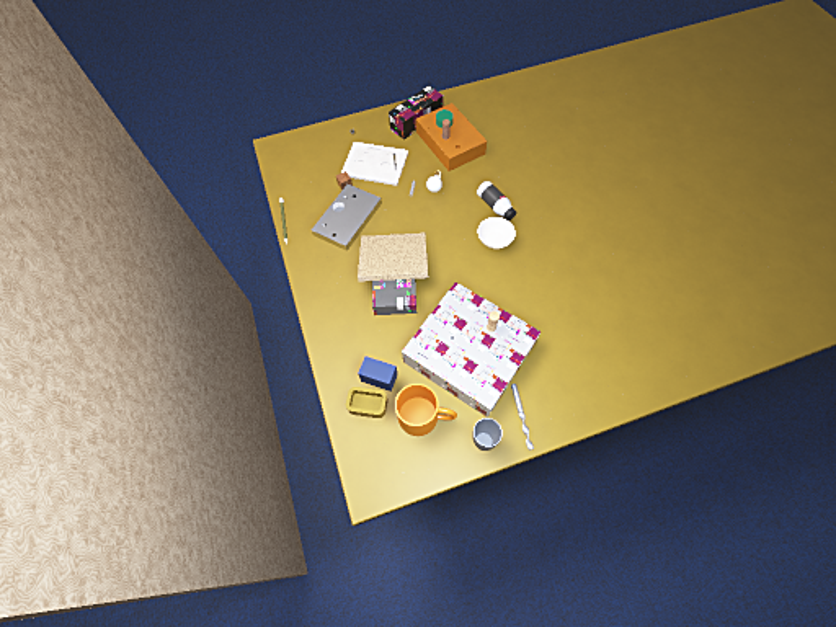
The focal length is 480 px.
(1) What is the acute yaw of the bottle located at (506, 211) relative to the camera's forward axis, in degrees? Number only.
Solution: 32
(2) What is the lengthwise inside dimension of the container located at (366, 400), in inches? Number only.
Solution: 2.4
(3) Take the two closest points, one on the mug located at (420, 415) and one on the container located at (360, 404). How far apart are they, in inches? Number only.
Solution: 1.0
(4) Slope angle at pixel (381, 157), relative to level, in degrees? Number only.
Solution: 2
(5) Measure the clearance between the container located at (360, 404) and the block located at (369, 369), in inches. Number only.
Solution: 0.4
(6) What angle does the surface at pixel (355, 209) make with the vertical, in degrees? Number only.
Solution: 90
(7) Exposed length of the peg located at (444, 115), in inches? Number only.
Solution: 0.8
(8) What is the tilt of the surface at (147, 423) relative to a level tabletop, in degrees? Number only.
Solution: 90
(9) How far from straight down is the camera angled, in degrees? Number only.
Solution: 27
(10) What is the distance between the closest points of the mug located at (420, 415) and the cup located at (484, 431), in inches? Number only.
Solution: 1.5
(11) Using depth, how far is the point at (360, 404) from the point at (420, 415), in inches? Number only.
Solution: 4.8
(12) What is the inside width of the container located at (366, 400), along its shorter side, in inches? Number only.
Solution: 1.4
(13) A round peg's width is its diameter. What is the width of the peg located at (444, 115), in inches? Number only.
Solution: 1.8
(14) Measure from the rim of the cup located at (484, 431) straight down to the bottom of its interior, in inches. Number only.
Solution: 3.0
